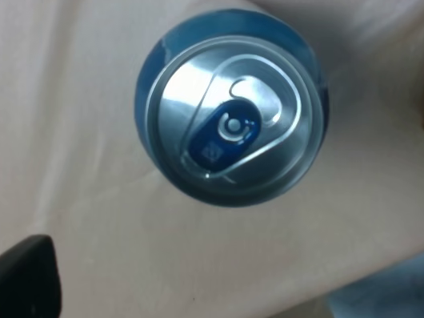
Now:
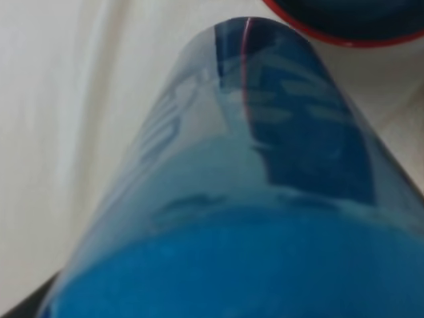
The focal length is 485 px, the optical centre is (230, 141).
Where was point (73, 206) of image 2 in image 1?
[41, 117]
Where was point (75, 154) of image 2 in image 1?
[47, 58]
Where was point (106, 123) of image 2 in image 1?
[84, 25]
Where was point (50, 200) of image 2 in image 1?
[15, 109]
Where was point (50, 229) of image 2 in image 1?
[14, 142]
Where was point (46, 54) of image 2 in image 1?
out of view
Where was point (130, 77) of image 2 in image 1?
out of view
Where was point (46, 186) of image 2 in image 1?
[12, 92]
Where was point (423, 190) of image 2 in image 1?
[418, 124]
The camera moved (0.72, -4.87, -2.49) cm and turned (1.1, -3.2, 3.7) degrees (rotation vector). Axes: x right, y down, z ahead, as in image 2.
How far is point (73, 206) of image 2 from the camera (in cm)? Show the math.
In image 1: (41, 117)
Lens distortion: small
Without the rotation = (41, 117) rotated by (-1.1, 3.2, -3.7) degrees = (71, 138)
Disparity in y = 138 - 206 = -68 px
Pixels from centre = 138 - 141 = -3 px
Depth = (focal length * move down - pixels from centre * move ahead) / disparity = (485 * (-4.87) - (-3) * (-2.49)) / (-68) = (-2361.95 - 7.47) / (-68) = -2369.42 / (-68) = 34.8 cm
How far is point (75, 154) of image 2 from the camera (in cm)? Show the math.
In image 1: (47, 58)
Lens distortion: small
Without the rotation = (47, 58) rotated by (-1.1, 3.2, -3.7) degrees = (73, 80)
Disparity in y = 80 - 154 = -74 px
Pixels from centre = 80 - 141 = -61 px
Depth = (focal length * move down - pixels from centre * move ahead) / disparity = (485 * (-4.87) - (-61) * (-2.49)) / (-74) = (-2361.95 - 151.89) / (-74) = -2513.84 / (-74) = 34.0 cm
